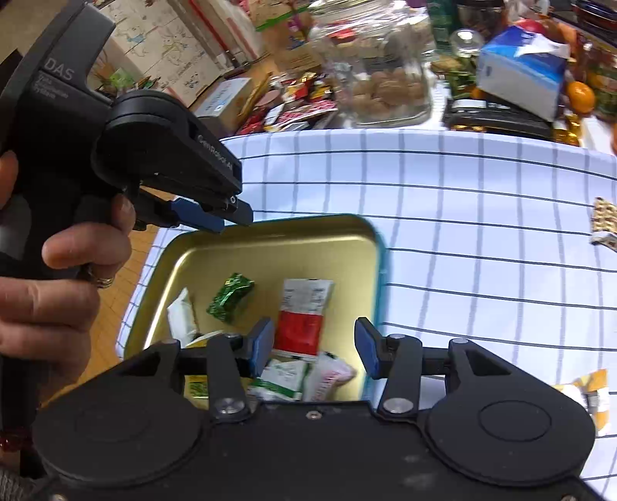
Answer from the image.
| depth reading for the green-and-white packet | 220 mm |
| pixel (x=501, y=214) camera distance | 230 mm |
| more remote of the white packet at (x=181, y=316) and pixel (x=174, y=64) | pixel (x=174, y=64) |
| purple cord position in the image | no purple cord in this image |
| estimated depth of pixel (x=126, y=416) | 44 mm |
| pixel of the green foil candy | (x=230, y=297) |
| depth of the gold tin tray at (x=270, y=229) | 316 mm |
